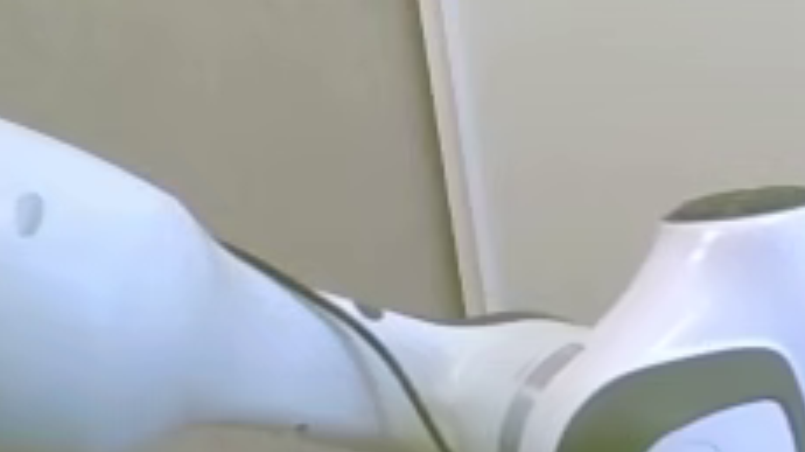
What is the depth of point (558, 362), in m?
0.55
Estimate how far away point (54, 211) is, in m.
0.41
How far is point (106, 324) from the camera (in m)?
0.41
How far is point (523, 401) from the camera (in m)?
0.54
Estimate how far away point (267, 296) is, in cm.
54.5
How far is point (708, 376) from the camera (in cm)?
51.7
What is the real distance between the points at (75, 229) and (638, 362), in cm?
20.6
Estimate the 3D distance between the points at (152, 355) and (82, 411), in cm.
2.7
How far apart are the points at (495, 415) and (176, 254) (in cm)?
16.5
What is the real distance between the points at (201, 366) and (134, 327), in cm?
4.6
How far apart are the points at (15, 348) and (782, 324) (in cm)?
27.8
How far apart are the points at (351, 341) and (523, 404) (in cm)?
8.3
